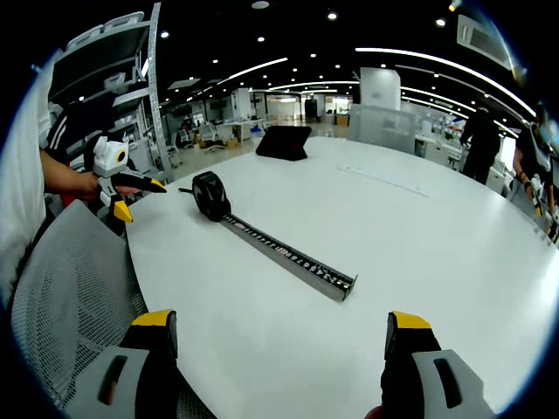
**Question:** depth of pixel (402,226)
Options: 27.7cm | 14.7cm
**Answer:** 27.7cm

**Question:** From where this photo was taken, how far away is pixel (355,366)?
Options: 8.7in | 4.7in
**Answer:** 4.7in

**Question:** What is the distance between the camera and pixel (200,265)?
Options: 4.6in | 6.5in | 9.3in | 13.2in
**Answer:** 9.3in

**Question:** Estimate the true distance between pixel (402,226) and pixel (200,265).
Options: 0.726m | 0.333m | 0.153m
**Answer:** 0.333m

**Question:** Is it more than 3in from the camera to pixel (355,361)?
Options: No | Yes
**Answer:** Yes

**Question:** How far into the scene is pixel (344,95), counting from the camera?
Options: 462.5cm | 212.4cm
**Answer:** 462.5cm

